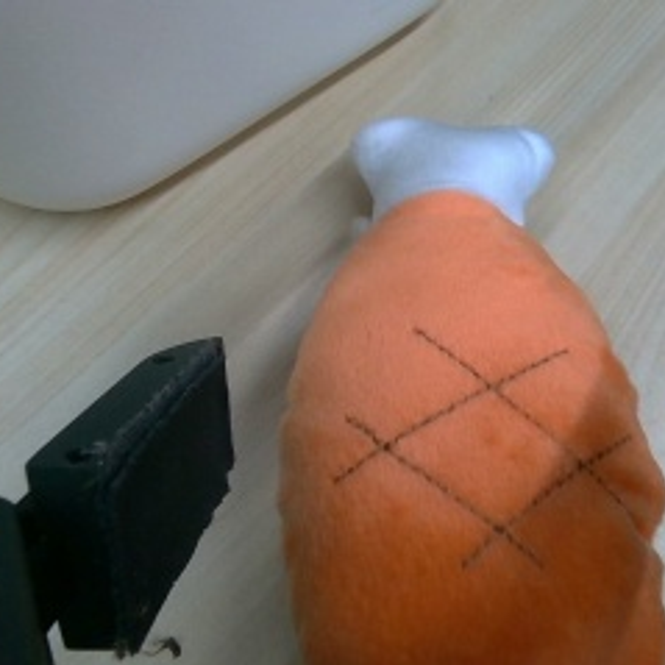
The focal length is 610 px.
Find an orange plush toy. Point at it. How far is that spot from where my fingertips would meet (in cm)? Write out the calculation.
Where the fingertips would meet: at (466, 374), depth ≈ 11.4 cm
Orange plush toy: at (474, 493), depth ≈ 9.9 cm
Forward = object depth - fingertip depth = 9.9 - 11.4 = -1.5 cm
Right of the fingertips ≈ 0.0 cm
Down from the fingertips ≈ 1.9 cm
Distance = √(forward² + right² + down²) = √((-1.5)² + 0.0² + 1.9²) = 2.4 cm
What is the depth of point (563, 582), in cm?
9.4
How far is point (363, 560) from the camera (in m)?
0.097
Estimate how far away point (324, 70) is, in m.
0.177
